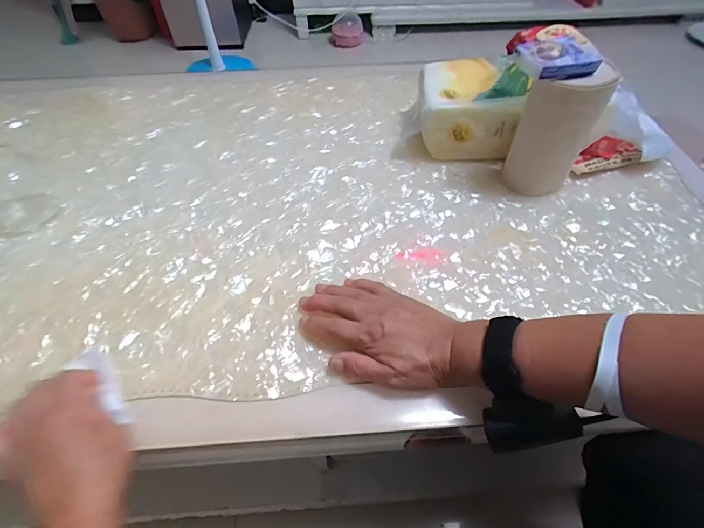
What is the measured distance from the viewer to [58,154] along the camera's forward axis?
1.955 feet

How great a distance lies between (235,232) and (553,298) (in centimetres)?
38.0

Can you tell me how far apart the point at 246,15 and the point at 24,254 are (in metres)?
2.190

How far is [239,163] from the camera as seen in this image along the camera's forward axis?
0.583m

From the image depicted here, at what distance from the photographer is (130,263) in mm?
461

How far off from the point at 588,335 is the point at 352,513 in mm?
613

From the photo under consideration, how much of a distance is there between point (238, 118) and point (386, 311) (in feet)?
1.552

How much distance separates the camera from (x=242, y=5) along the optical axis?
212.7 cm

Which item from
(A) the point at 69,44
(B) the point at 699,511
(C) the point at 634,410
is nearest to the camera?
(C) the point at 634,410

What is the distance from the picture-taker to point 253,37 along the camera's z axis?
7.397 ft

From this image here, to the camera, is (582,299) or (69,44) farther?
(69,44)

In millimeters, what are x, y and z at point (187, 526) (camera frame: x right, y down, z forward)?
(-276, 442, 653)

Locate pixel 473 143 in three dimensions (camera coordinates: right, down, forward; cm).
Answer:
(17.5, -17.4, 55.8)

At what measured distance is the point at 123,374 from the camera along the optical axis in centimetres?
36.8

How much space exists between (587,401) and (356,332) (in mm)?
184

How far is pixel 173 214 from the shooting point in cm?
51.3

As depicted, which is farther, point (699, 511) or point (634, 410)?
point (699, 511)

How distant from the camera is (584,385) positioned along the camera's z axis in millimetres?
262

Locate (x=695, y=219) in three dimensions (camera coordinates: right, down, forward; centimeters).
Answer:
(44.3, -5.8, 50.2)

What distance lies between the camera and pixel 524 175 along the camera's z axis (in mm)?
517

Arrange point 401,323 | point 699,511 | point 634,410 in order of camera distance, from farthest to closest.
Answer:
point 699,511 → point 401,323 → point 634,410

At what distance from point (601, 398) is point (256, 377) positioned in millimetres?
279

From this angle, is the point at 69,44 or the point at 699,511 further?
the point at 69,44
